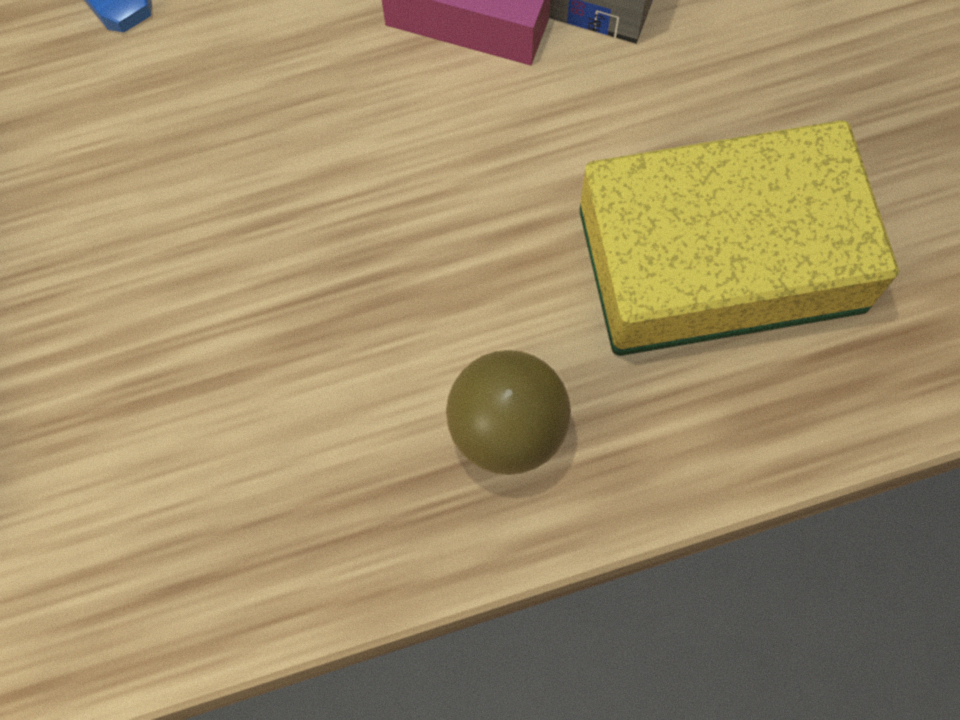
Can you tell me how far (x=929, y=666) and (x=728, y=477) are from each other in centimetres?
83.0

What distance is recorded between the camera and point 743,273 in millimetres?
357

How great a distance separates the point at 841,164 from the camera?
0.371 m

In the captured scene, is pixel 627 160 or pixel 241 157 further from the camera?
pixel 241 157

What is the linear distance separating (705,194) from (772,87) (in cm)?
8.0

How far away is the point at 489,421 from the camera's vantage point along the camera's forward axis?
13.30 inches

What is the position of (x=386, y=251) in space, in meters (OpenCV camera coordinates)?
(-0.033, -0.039, 0.399)

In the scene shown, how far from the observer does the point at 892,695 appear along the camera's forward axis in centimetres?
106.7

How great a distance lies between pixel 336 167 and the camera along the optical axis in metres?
0.411

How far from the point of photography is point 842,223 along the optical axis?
14.29 inches

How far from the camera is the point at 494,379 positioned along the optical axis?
0.341 metres

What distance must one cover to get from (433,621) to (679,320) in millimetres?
124

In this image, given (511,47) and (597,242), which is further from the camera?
(511,47)

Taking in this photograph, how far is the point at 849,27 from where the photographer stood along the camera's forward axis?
0.429 meters

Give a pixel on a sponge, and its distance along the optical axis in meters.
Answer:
(734, 237), 0.362 meters

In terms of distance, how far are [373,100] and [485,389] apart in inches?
5.52

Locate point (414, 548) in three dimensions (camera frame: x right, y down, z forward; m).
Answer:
(-0.021, 0.061, 0.362)
